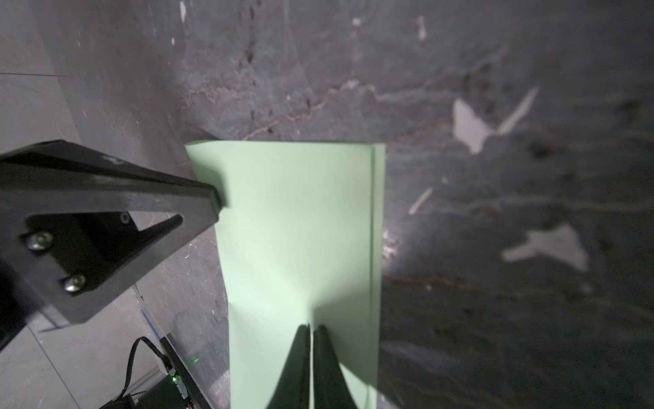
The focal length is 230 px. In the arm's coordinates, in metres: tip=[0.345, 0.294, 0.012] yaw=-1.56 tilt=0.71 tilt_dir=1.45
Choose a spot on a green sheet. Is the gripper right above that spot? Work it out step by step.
Green sheet: pixel (298, 227)
Where the gripper would land: (316, 330)
Gap right in the picture ≈ -0.008 m
Gap up in the picture ≈ 0.043 m
Picture right, in the arm's axes = (cos(yaw), sin(yaw)) = (cos(-1.56), sin(-1.56)) = (0.011, -1.000)
Picture up, in the arm's axes = (-sin(yaw), cos(yaw)) = (1.000, 0.011)
Move = gap right × picture right + gap up × picture up = -0.008 × (0.011, -1.000) + 0.043 × (1.000, 0.011) = (0.043, 0.008) m
Target = tip + move = (0.345, 0.294) + (0.043, 0.008) = (0.388, 0.302) m
Length of the move = √(0.043² + 0.008²) = 0.044 m
Lined up (within 0.02 m)? 0.044 ≥ 0.02, so no
